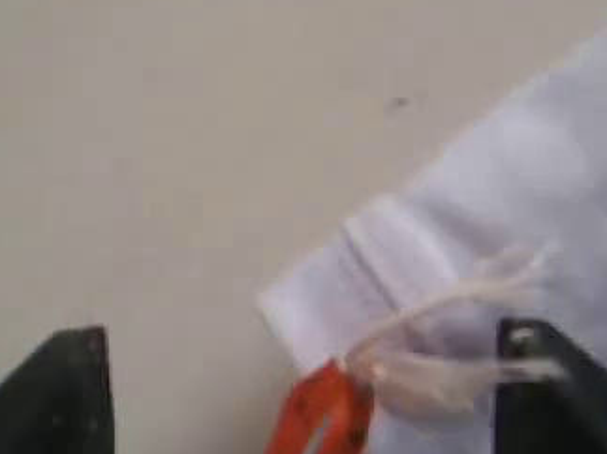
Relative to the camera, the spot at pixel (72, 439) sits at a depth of 10cm.
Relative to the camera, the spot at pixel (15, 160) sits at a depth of 23cm.
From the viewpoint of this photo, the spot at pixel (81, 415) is 11cm away.
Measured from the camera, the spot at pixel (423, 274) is 17cm away.
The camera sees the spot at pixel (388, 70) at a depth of 19cm.
